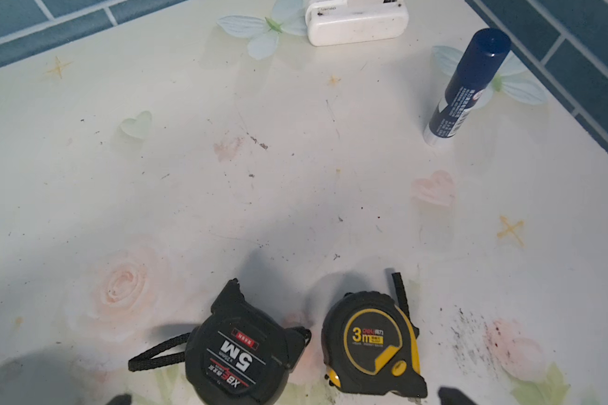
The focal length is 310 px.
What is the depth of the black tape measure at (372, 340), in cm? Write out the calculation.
True size ≈ 6.4 cm
Opposite edges: (323, 347), (418, 334)
Apparent size = √((418 - 323)² + (347 - 334)²) = 96 px
Distance from the camera = focal length × true size / apparent size = 310 × 6.4 / 96 = 20.7 cm
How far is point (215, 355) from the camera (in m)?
0.204
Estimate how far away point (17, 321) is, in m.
0.265
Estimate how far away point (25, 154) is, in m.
0.328
